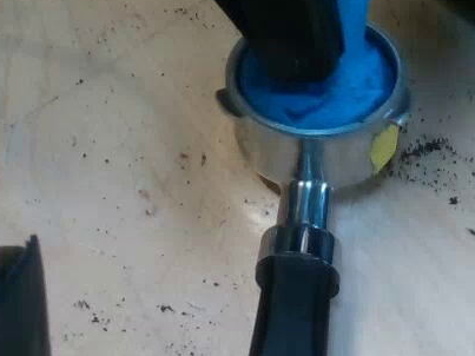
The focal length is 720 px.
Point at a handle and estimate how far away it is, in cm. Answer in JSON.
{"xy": [297, 282], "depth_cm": 20.9}
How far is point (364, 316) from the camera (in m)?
0.229
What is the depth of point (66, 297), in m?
0.234
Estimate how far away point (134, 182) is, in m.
0.258
